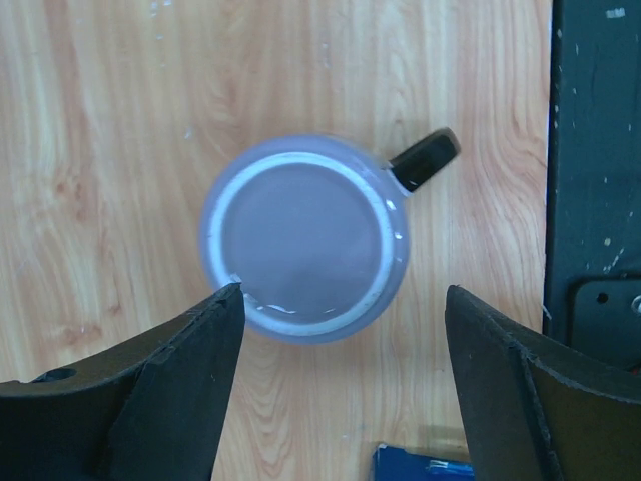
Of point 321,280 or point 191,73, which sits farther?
point 191,73

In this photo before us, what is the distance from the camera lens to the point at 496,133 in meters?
0.228

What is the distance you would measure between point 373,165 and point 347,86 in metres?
0.093

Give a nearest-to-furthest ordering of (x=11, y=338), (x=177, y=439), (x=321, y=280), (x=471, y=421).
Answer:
(x=177, y=439)
(x=471, y=421)
(x=321, y=280)
(x=11, y=338)

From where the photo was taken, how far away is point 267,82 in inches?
9.42

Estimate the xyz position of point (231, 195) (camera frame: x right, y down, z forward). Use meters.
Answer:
(-0.032, -0.017, 0.163)

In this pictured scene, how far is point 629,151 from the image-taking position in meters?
0.218

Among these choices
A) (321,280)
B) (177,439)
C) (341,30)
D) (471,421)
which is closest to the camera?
(177,439)

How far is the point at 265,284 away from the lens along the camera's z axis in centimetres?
17.1

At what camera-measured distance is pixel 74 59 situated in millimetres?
250

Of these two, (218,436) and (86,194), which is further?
(86,194)

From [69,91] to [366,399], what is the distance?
0.249 m

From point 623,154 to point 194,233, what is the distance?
0.242m

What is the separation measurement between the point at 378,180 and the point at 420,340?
130mm

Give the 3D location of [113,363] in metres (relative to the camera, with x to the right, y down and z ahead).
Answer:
(-0.039, 0.023, 0.083)

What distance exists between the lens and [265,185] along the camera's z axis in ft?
0.533

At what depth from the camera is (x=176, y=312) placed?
0.884 feet

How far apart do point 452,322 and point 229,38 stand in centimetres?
19.2

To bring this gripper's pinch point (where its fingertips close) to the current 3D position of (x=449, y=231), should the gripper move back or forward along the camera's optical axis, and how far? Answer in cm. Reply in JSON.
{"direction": "forward", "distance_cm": 9.2}

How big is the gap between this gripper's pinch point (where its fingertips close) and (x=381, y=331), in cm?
11.6

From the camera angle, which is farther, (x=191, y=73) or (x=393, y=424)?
(x=393, y=424)

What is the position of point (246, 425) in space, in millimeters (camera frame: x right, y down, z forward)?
(-46, 118, 277)

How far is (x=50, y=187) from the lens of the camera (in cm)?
26.5

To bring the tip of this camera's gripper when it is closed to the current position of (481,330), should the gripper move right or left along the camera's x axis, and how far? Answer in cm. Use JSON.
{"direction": "right", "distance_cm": 3.3}

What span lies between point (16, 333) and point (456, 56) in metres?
0.313

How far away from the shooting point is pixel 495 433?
0.321ft

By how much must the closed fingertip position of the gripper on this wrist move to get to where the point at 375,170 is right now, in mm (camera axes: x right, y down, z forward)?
(12, -45, 11)
